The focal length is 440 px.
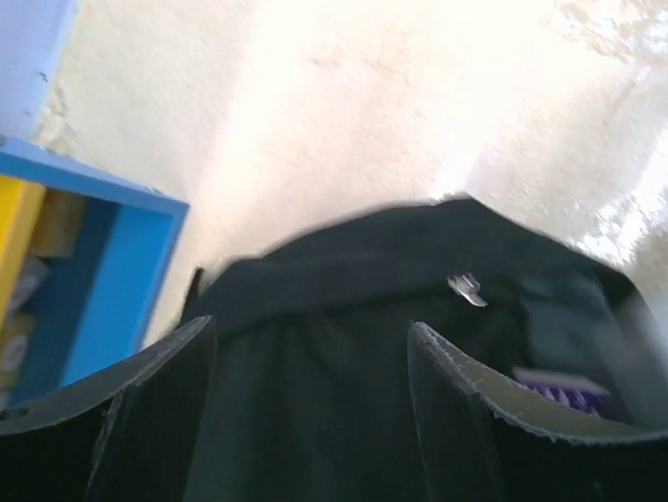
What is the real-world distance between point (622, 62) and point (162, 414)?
33.3cm

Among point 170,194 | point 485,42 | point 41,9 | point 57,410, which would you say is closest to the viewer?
point 57,410

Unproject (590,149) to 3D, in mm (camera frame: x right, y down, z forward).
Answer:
(168, -67, 285)

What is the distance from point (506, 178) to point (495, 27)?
4.23 inches

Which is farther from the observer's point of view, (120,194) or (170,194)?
(170,194)

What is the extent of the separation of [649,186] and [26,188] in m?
0.36

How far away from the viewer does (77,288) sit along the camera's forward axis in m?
0.38

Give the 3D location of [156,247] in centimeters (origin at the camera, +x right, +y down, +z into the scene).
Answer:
(-14.5, -0.3, 35.7)

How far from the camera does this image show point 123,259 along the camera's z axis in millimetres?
365

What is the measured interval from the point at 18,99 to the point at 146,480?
46.8 cm

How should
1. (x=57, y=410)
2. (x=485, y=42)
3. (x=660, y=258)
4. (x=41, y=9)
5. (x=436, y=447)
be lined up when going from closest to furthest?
(x=57, y=410) < (x=436, y=447) < (x=660, y=258) < (x=485, y=42) < (x=41, y=9)

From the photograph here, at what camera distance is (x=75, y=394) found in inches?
3.22

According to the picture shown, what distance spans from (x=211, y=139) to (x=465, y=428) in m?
0.33

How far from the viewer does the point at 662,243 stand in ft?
0.89

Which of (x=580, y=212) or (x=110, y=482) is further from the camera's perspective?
(x=580, y=212)

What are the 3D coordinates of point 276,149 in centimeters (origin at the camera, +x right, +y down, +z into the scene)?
(-4.6, -8.0, 34.7)

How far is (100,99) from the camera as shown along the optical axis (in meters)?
0.40

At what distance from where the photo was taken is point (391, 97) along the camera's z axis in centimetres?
32.4

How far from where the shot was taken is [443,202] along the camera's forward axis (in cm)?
30.5

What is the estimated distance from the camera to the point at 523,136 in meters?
0.30

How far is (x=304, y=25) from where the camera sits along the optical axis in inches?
13.66

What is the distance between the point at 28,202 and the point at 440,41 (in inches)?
11.17

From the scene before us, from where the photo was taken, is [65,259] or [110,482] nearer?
[110,482]
